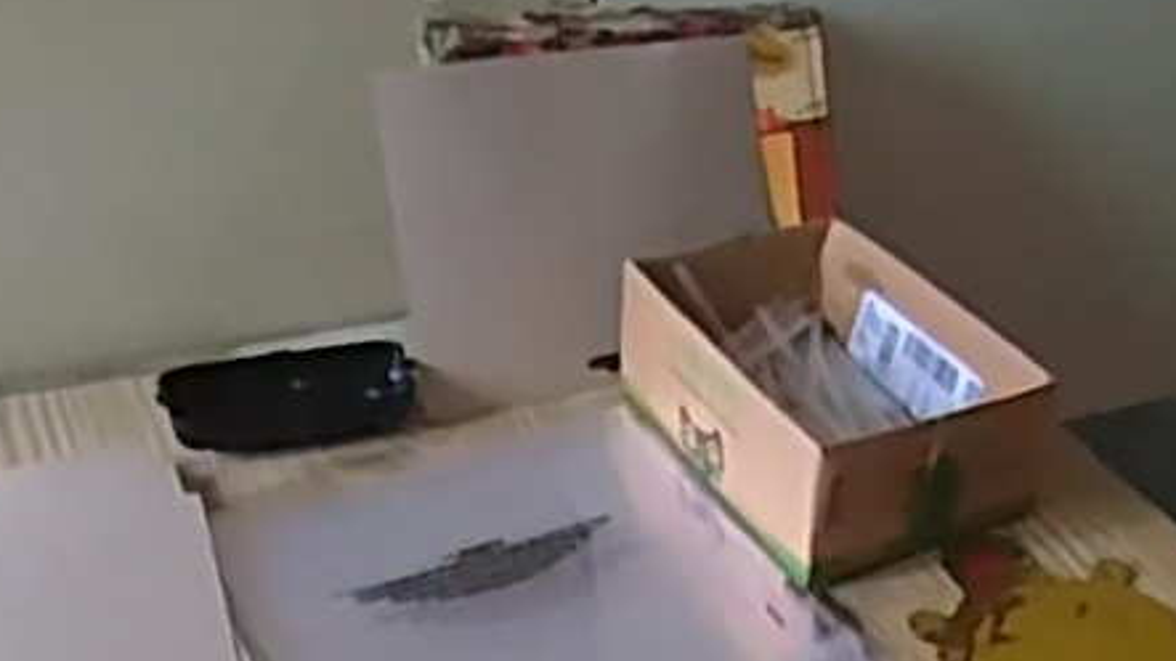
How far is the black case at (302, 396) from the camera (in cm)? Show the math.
Opposite edges: (166, 414), (415, 386)
True span ≈ 11.6 cm
Span in pixels = √((415 − 166)² + (414 − 386)²) = 251 px
Focal length ≈ 1680 px
Depth = focal length × true span / span in pixels = 1680 × 11.6 / 251 = 77.6 cm
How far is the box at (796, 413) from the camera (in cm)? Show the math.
Opposite edges: (625, 387), (1057, 387)
True span ≈ 19.8 cm
Span in pixels = 1057 − 625 = 432 px
Depth = focal length × true span / span in pixels = 1680 × 19.8 / 432 = 77.0 cm
